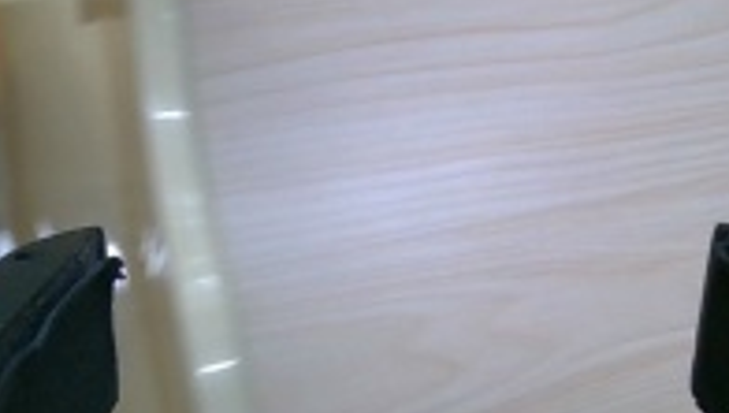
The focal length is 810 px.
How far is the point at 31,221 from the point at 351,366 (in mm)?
127

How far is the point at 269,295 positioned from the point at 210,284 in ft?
0.510

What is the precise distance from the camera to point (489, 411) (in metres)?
0.308

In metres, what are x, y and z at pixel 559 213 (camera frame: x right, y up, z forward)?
(0.079, -0.003, 0.333)

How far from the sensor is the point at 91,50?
29.9 cm

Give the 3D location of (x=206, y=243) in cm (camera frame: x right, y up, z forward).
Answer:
(-3.0, -0.7, 15.0)

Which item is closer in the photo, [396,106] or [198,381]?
[198,381]

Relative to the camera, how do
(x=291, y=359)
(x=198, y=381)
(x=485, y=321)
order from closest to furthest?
1. (x=198, y=381)
2. (x=291, y=359)
3. (x=485, y=321)

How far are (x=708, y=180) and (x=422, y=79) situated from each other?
0.133 m

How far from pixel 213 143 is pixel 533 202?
0.130 metres

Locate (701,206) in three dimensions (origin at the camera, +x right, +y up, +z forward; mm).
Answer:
(143, 0, 350)

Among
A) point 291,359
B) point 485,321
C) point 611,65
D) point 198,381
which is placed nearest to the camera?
point 198,381

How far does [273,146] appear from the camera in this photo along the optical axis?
311 millimetres

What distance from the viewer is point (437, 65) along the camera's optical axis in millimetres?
334

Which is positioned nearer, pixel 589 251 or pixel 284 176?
pixel 284 176

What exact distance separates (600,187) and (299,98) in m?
0.130

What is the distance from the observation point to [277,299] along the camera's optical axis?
29.9 cm

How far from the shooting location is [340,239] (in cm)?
30.9

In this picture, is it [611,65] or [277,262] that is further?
[611,65]

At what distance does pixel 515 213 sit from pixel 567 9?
0.096 metres

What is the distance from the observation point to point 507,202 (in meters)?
0.329

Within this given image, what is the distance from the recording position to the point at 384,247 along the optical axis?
0.313 metres

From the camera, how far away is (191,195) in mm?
156
